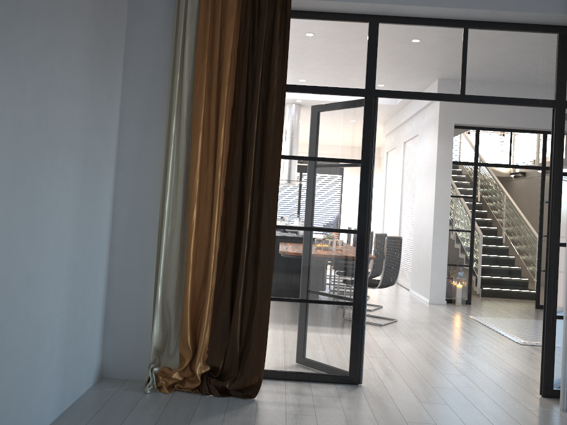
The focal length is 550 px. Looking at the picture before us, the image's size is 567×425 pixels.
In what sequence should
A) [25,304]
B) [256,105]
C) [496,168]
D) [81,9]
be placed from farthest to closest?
[496,168] > [256,105] > [81,9] > [25,304]

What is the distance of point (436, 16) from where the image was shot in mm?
3963

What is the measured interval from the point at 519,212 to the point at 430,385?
7.01m

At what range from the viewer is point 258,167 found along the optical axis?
3.68 metres

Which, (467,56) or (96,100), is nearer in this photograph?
(96,100)

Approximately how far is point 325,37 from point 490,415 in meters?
2.81

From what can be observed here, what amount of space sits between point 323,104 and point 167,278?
167 centimetres

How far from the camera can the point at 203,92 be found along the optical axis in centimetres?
369

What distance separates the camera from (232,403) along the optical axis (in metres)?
3.46

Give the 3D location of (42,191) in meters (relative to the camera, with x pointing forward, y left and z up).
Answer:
(2.65, 1.17, 0.10)

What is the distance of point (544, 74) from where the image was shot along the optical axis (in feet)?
13.2

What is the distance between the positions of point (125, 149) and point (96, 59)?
718 millimetres

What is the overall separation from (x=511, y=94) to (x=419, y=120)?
17.8ft

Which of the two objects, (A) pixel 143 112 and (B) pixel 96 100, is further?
(A) pixel 143 112

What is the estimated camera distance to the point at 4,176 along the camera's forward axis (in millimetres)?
2271

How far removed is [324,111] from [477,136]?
513 centimetres

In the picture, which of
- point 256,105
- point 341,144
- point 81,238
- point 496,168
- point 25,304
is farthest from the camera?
point 496,168

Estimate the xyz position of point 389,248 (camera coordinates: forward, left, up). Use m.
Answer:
(6.34, -1.22, -0.41)

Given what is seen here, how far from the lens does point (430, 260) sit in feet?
27.1

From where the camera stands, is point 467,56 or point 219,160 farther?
point 467,56

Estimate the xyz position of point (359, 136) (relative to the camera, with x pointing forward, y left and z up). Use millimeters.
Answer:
(4009, -557, 560)

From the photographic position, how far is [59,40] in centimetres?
271

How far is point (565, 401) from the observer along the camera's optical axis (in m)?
3.73
